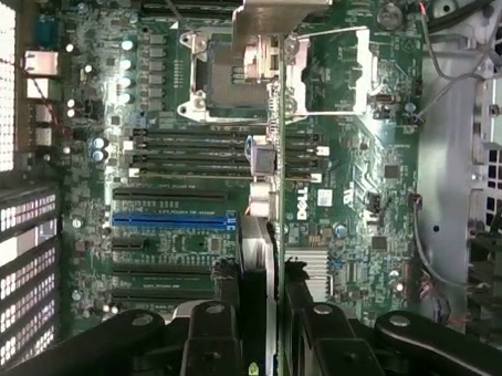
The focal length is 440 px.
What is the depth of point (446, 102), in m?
0.360
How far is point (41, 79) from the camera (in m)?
0.316
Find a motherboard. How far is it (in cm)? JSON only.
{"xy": [167, 117], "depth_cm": 34.5}
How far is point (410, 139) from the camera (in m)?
0.348
